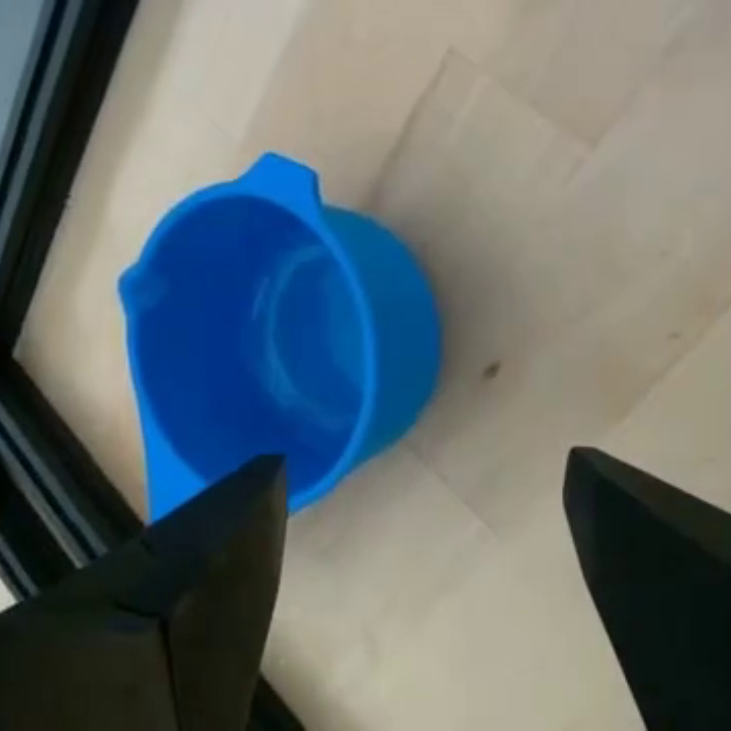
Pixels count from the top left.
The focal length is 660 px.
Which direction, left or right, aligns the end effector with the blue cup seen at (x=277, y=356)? Left
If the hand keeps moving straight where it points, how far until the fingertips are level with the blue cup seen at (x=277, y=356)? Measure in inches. Around 4 in
